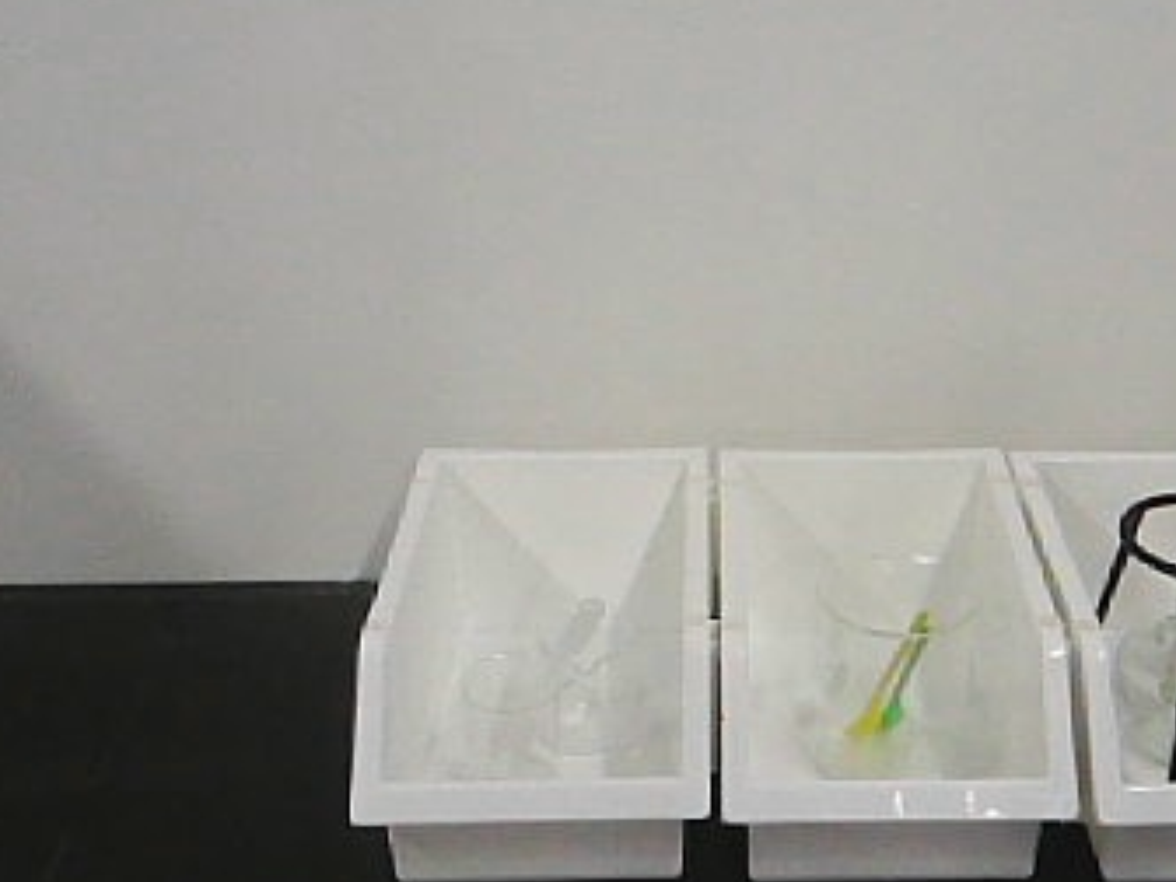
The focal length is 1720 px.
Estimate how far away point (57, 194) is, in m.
0.927
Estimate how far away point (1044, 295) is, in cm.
95.5
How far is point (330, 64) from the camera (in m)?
0.894
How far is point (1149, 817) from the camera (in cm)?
74.7
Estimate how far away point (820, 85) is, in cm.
90.5
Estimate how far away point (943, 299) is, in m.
0.956
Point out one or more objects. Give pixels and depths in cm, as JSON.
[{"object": "glassware in left bin", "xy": [551, 712], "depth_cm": 88.0}, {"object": "black wire tripod stand", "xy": [1132, 554], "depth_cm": 92.9}, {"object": "yellow green dropper", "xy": [883, 715], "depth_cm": 86.0}, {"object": "glass beaker in middle bin", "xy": [887, 638], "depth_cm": 94.3}]
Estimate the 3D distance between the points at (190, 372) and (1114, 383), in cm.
52.0
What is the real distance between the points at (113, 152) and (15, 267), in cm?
9.1
